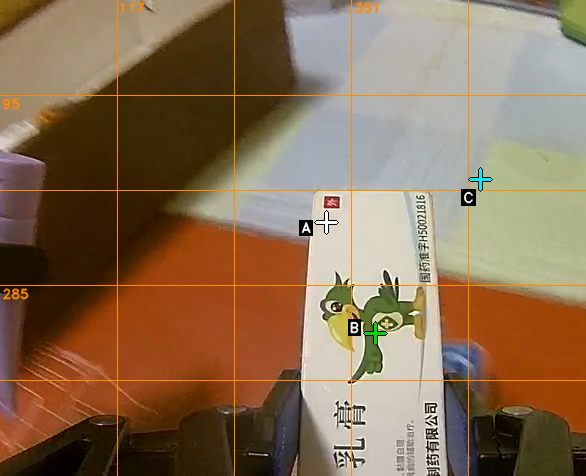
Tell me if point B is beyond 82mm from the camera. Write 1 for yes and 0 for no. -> 1
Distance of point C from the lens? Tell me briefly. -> 382mm, roughly.
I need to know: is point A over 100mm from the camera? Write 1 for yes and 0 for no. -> 1
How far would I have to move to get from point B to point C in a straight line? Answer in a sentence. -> I get 275mm.
